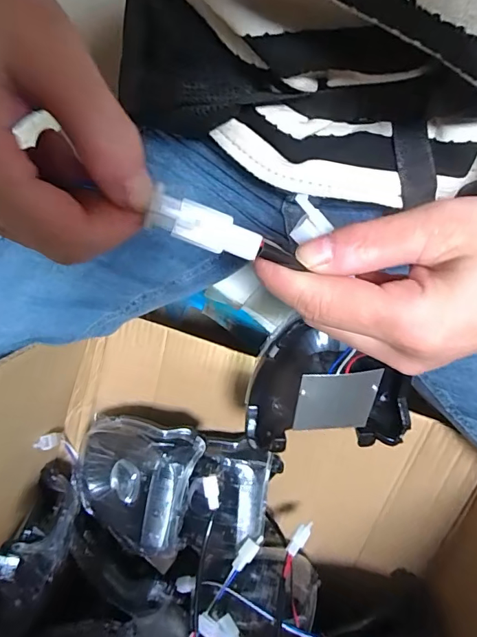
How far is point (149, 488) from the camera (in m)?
0.403
